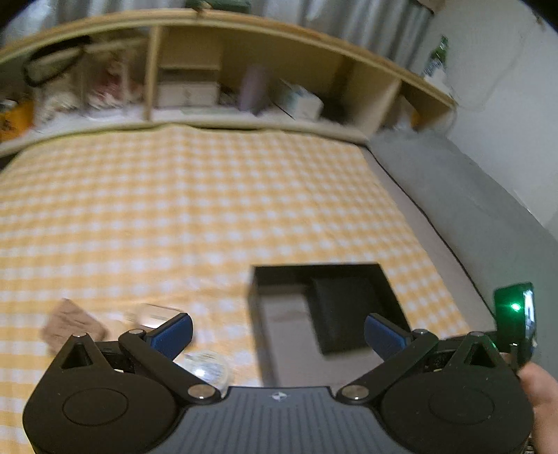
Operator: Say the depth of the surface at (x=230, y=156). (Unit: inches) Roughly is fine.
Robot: roughly 21 in
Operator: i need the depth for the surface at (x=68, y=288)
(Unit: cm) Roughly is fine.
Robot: roughly 27 cm
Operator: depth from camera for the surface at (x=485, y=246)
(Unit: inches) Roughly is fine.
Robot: roughly 19 in
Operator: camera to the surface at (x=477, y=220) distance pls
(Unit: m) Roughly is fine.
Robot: roughly 0.52 m
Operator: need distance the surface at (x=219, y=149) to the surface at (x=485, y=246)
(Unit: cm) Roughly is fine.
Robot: roughly 68 cm
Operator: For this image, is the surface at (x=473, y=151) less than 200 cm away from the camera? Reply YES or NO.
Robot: YES
